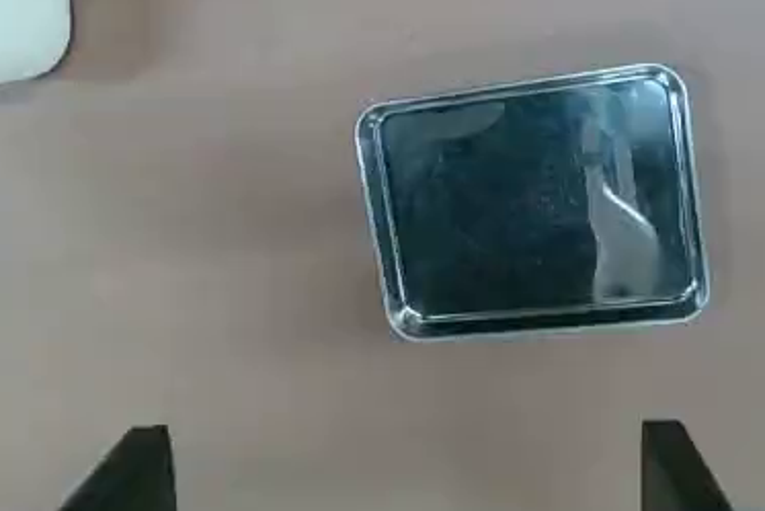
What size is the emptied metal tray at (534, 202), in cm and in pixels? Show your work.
Physical size ≈ 26.4 cm
Edges: (372, 225), (696, 188)
Size in pixels = √((696 − 372)² + (225 − 188)²) = 326 px
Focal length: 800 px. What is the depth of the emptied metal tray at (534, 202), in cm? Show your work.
Depth = focal length × physical size / size in pixels = 800 × 26.4 / 326 = 64.8 cm
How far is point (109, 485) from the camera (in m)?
0.12
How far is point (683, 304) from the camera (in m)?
0.63
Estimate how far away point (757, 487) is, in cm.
64.4
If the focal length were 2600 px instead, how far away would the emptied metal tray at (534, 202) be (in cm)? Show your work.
Depth = focal length × physical size / size in pixels = 2600 × 26.4 / 326 = 210.6 cm
